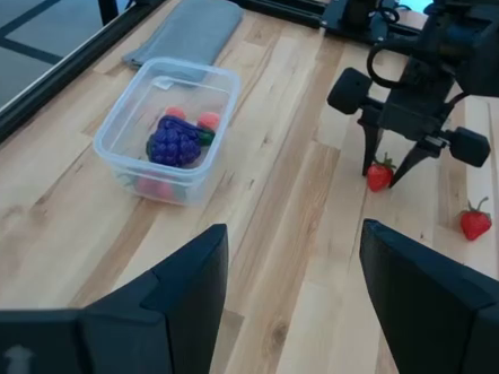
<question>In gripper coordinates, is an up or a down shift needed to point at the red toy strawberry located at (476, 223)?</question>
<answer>down</answer>
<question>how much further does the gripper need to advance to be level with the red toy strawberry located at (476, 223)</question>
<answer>290 mm</answer>
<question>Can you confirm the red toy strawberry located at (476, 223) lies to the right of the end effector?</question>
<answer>yes</answer>
